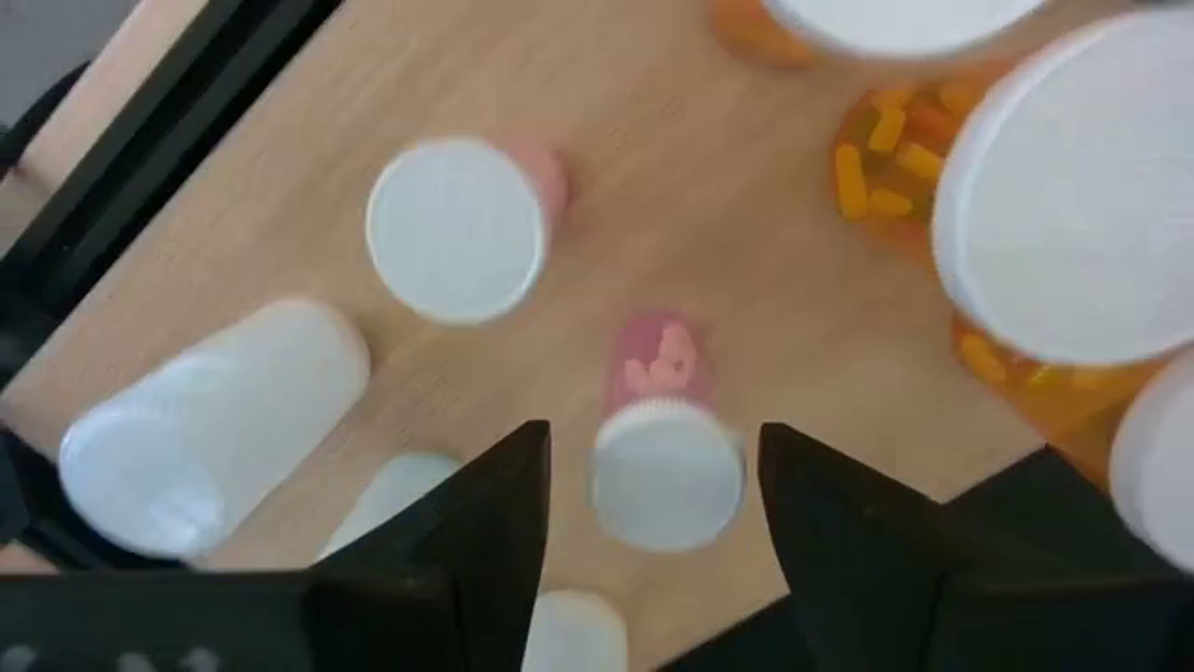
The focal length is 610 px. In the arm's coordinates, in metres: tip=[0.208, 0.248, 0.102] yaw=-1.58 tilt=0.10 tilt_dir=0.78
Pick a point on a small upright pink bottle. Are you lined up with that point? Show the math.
Small upright pink bottle: at (665, 448)
Going straight down, the gripper lands at: (658, 447)
Gap right in the image ~ 0.001 m
Gap up in the image ~ 0.003 m
Image right, in the arm's axes = (cos(yaw), sin(yaw)) = (cos(-1.58), sin(-1.58)) = (-0.009, -1.000)
Image up, in the arm's axes = (-sin(yaw), cos(yaw)) = (1.000, -0.009)
Move = gap right * image right + gap up * image up = 0.001 * (-0.009, -1.000) + 0.003 * (1.000, -0.009) = (0.003, -0.001) m
Target = tip + move = (0.208, 0.248) + (0.003, -0.001) = (0.211, 0.247) m
Length of the move = sqrt(0.003**2 + (-0.001)**2) = 0.003 m
Lined up (within 0.02 m)? 0.003 < 0.02, so yes
